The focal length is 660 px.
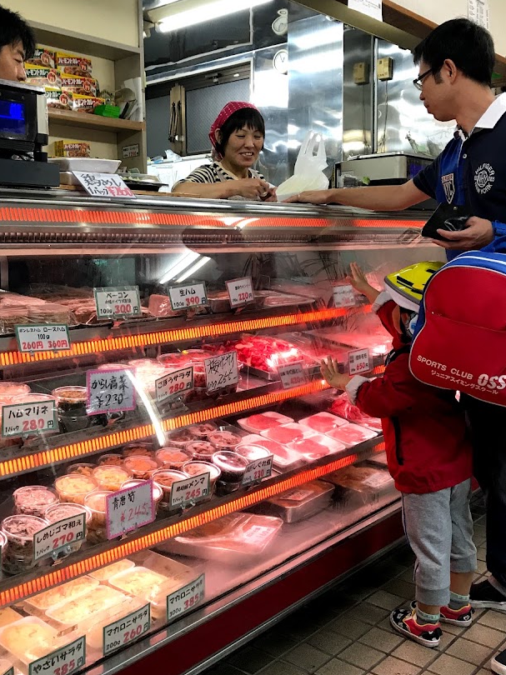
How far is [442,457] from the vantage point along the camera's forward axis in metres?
2.69

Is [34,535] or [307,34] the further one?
[307,34]

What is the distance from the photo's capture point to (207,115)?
788 cm

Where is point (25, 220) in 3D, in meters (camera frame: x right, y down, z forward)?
(-0.61, -0.31, 1.75)

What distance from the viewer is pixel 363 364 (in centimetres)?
329

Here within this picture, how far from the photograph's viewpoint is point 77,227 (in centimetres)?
191

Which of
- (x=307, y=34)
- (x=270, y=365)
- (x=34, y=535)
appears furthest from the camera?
(x=307, y=34)

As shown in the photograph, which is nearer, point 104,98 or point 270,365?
point 270,365

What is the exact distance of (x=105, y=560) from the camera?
2.04 metres

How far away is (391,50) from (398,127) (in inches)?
23.9

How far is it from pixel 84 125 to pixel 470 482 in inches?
166

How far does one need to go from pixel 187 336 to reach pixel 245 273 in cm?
62

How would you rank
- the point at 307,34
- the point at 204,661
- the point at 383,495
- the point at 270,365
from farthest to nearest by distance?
the point at 307,34, the point at 383,495, the point at 270,365, the point at 204,661

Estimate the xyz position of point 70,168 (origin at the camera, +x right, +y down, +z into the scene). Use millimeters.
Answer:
(-561, -519, 2005)

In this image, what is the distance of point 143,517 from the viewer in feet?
7.12

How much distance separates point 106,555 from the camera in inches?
80.7

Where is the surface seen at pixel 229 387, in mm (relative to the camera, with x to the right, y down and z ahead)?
(-91, 191, 2563)

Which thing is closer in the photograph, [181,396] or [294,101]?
[181,396]

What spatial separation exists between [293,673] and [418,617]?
0.60m

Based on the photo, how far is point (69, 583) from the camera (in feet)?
7.40

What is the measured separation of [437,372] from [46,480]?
139 centimetres

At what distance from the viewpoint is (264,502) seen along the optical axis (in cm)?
297

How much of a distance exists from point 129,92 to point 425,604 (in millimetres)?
4752
